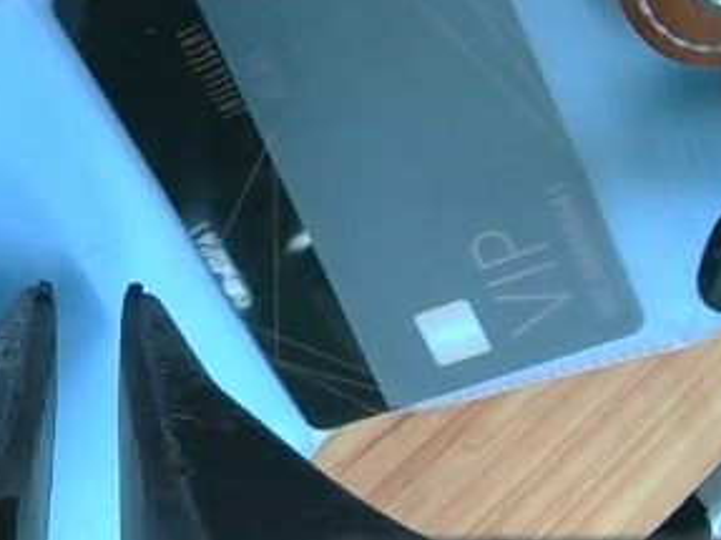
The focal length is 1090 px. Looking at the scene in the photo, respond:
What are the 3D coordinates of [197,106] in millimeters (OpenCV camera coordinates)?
(-22, -22, 143)

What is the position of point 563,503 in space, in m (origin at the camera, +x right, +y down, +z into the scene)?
(0.039, 0.047, 0.238)

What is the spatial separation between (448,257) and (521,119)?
0.83 inches

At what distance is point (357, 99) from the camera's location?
0.472 feet

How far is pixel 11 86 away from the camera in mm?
135

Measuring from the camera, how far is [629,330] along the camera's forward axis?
0.520 ft

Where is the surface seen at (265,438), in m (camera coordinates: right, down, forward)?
(-0.009, 0.015, 0.097)

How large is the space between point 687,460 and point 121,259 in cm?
15.5

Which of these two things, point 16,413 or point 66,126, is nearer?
point 16,413

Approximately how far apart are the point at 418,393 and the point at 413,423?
0.151 ft

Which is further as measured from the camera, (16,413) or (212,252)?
(212,252)

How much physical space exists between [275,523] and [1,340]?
0.05 meters

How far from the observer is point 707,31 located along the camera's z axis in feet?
0.43

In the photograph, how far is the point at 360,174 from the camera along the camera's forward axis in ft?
0.49

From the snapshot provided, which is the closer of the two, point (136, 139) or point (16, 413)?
point (16, 413)

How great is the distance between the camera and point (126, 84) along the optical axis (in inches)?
5.56

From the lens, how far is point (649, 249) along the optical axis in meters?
0.15

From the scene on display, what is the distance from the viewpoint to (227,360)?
158 millimetres

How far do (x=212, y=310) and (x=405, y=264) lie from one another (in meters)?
0.03

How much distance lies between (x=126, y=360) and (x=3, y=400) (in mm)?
23

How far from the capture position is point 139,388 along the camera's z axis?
0.358 feet
